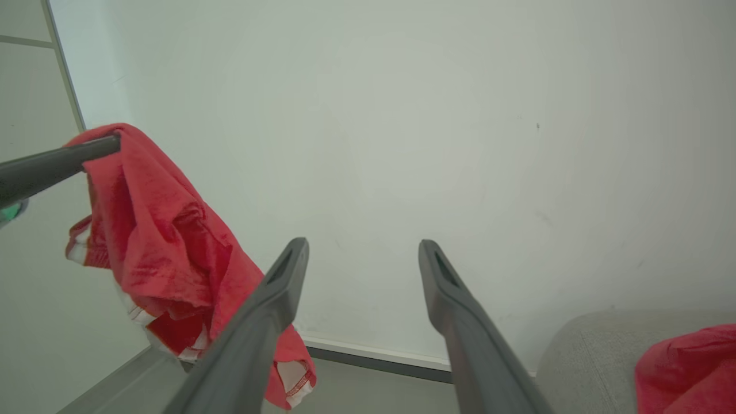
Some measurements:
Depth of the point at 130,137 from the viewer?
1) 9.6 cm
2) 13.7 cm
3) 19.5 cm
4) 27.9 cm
3
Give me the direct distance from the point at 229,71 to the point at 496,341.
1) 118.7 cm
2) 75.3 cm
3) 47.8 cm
2
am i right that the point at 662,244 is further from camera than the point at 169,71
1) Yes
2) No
2
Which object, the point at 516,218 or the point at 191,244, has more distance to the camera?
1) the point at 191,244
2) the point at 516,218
2
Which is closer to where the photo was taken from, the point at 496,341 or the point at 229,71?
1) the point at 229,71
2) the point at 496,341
2
